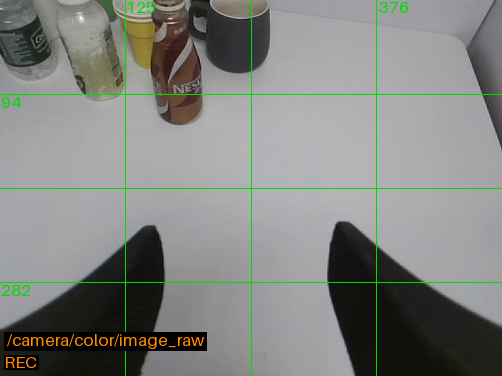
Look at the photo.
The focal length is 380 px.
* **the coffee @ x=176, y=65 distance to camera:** 40.6 cm
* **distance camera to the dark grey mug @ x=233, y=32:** 48.9 cm
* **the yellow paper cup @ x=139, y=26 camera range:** 47.9 cm
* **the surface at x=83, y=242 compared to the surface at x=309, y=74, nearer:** the surface at x=83, y=242
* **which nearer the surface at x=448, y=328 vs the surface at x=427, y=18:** the surface at x=448, y=328
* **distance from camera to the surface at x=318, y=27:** 62.1 cm
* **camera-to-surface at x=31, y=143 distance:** 43.9 cm
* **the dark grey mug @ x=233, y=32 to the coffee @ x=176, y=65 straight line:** 12.0 cm
